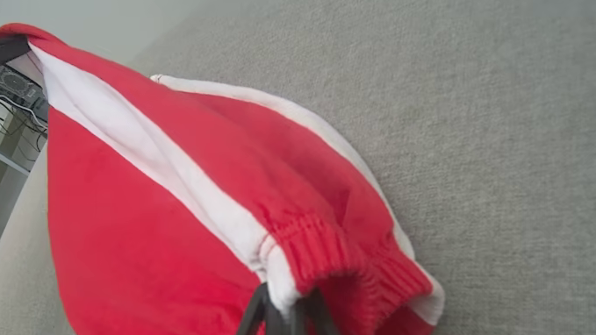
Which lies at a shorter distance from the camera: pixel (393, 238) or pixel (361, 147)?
pixel (393, 238)
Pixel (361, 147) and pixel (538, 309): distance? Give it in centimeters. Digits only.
9.3
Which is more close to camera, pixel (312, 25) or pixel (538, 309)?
pixel (538, 309)
